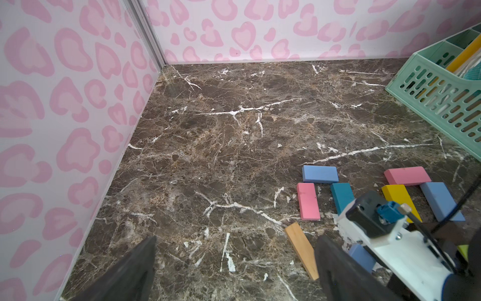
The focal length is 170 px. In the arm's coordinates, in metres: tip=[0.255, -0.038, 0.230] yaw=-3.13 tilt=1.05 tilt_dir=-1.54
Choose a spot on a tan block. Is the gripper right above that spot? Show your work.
Tan block: pixel (301, 250)
Going straight down, the gripper lands at: (239, 259)
Offset right in the image ≈ 0.098 m
Offset up in the image ≈ 0.011 m
Image right, in the arm's axes = (cos(yaw), sin(yaw)) = (cos(-3.13), sin(-3.13)) = (-1.000, -0.012)
Image up, in the arm's axes = (-sin(yaw), cos(yaw)) = (0.012, -1.000)
Move = offset right · image right + offset up · image up = 0.098 · (-1.000, -0.012) + 0.011 · (0.012, -1.000) = (-0.098, -0.012) m
New position = tip + move = (0.255, -0.038) + (-0.098, -0.012) = (0.157, -0.050) m
Distance to move = √((-0.098)² + (-0.012)²) = 0.099 m
Lined up (within 0.02 m)? 0.099 ≥ 0.02, so no
